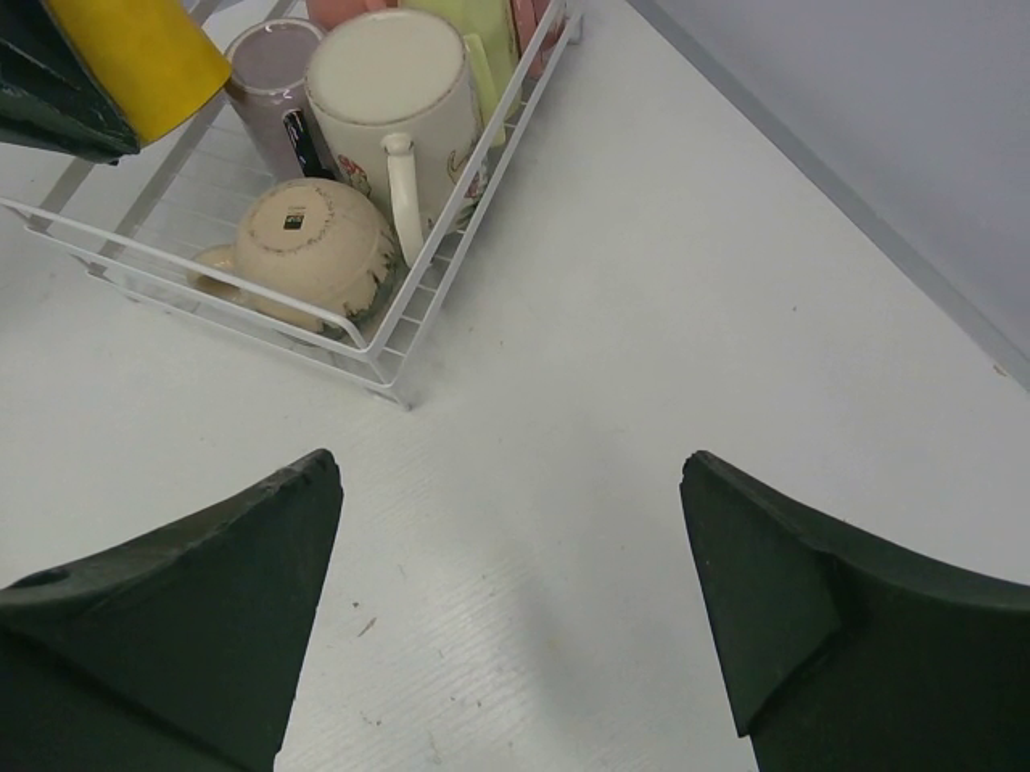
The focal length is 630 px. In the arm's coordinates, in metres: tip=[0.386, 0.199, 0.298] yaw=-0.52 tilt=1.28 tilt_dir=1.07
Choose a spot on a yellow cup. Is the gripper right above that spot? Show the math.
Yellow cup: at (148, 55)
Where the gripper would land: (539, 582)
Offset right in the picture ≈ -0.205 m
Offset up in the picture ≈ 0.257 m
Picture right, in the arm's axes = (cos(yaw), sin(yaw)) = (cos(-0.52), sin(-0.52)) = (0.868, -0.497)
Picture up, in the arm's axes = (-sin(yaw), cos(yaw)) = (0.497, 0.868)
Move = offset right * picture right + offset up * picture up = -0.205 * (0.868, -0.497) + 0.257 * (0.497, 0.868) = (-0.050, 0.325) m
Goal = tip + move = (0.386, 0.199) + (-0.050, 0.325) = (0.336, 0.524) m
Distance to move = sqrt((-0.050)^2 + 0.325^2) = 0.329 m
Lined up (within 0.02 m)? 0.329 >= 0.02, so no
